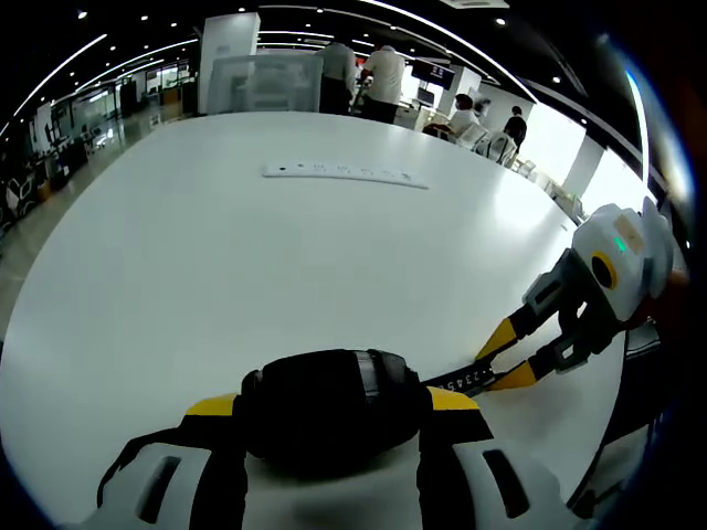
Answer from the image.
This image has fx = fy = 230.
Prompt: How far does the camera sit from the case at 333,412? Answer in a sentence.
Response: The depth of the case at 333,412 is 66 millimetres.

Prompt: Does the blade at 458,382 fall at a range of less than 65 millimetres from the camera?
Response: No.

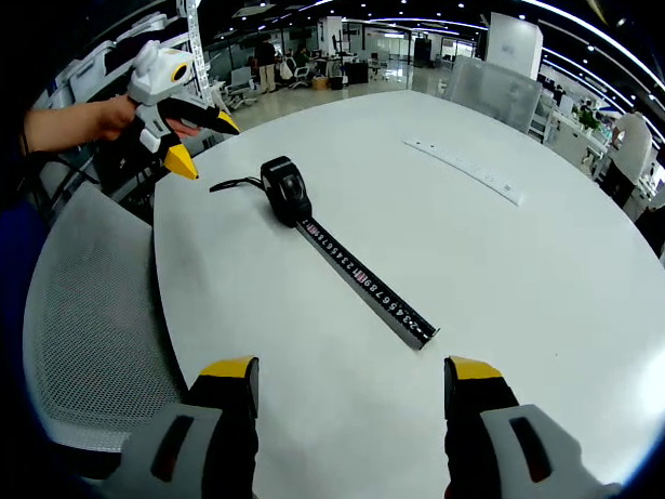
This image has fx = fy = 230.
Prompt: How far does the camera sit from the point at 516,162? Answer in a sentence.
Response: The depth of the point at 516,162 is 430 millimetres.

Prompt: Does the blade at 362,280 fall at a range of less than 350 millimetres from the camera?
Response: Yes.

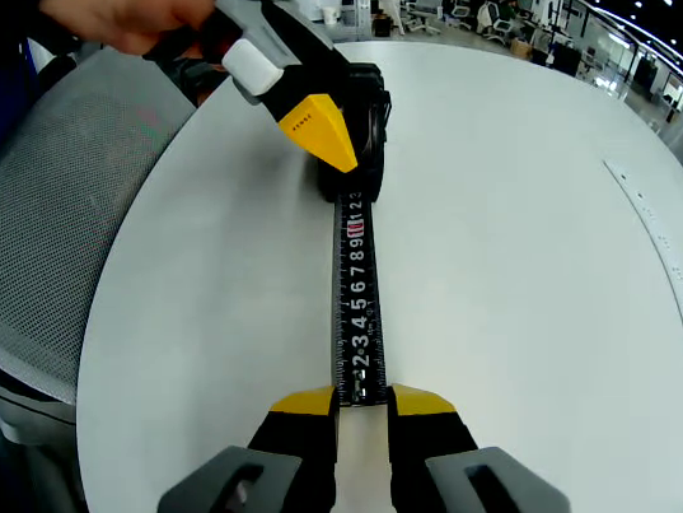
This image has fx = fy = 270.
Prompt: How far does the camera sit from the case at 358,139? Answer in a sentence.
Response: The depth of the case at 358,139 is 153 millimetres.

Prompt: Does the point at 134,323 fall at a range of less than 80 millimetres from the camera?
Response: No.

